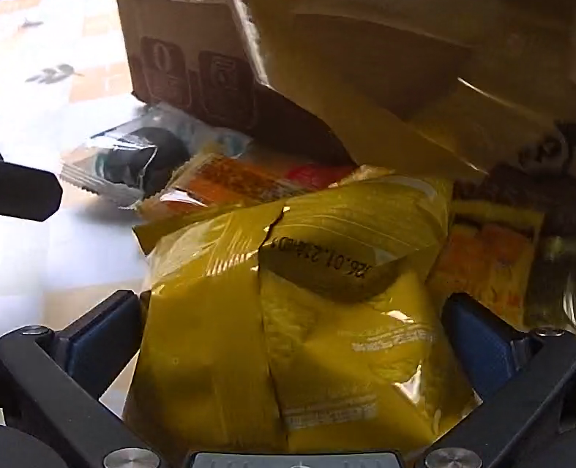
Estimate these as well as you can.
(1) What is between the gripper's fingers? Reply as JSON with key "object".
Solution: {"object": "shiny yellow packet"}
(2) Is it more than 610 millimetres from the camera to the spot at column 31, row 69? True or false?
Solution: False
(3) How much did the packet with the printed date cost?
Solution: I can't tell its price from the photo.
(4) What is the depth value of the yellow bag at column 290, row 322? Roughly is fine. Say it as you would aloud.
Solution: One hundred twelve millimetres
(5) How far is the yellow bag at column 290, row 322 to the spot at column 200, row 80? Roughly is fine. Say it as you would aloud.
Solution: Two hundred six millimetres
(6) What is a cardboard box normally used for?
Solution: It is normally used for storing or carrying things.
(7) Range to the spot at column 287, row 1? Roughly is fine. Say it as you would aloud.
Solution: Two hundred nineteen millimetres
